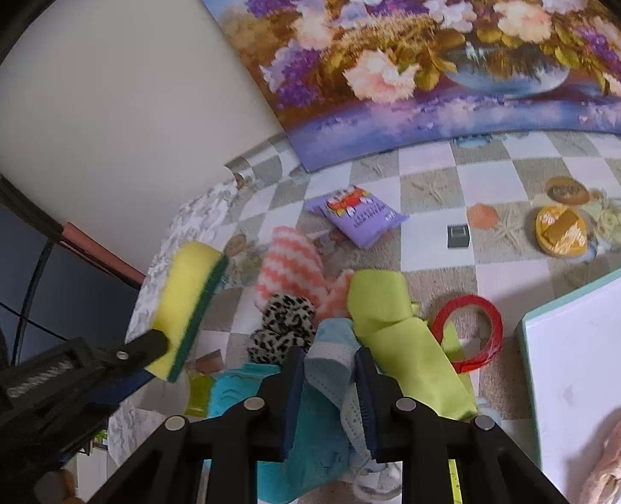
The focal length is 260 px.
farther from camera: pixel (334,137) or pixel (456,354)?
pixel (334,137)
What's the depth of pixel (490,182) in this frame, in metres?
0.211
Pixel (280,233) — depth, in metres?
0.282
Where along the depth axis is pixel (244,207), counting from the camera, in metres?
0.439
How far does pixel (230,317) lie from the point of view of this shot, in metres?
0.311
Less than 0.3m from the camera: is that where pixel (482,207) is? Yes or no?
Yes.
